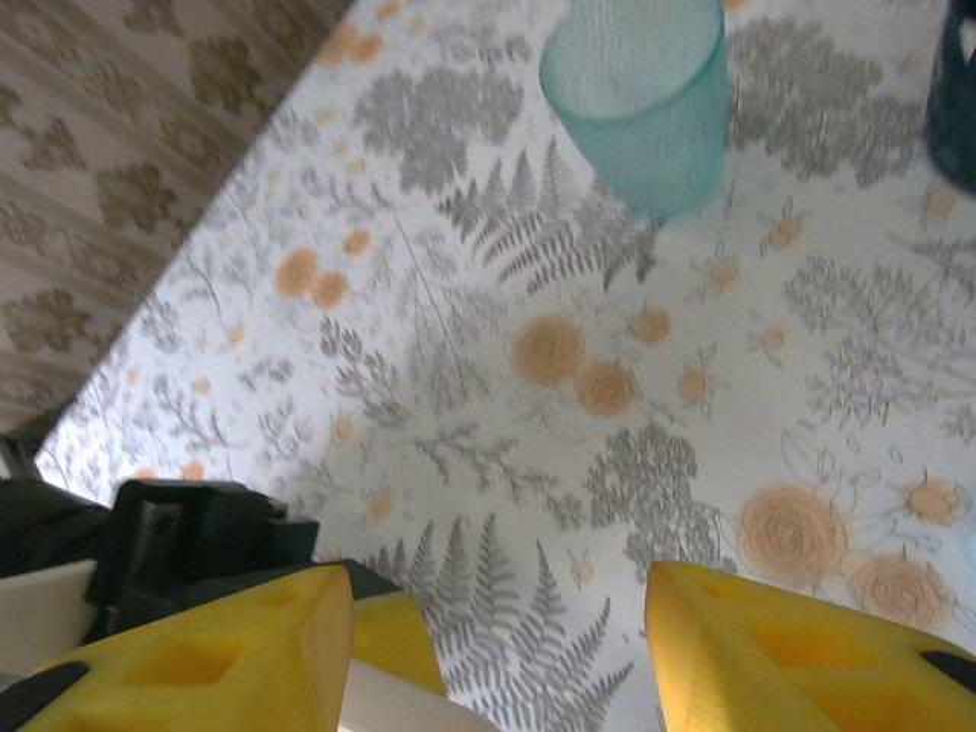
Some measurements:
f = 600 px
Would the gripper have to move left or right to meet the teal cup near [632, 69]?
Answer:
Going by the photo, right.
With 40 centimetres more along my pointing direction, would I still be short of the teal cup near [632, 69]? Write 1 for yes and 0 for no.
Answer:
0
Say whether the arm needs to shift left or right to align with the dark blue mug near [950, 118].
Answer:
For the dark blue mug near [950, 118], it's right.
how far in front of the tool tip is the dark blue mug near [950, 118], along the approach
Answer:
Roughly 185 millimetres ahead of the tips.
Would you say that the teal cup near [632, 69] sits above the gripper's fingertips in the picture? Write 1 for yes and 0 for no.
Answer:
1.
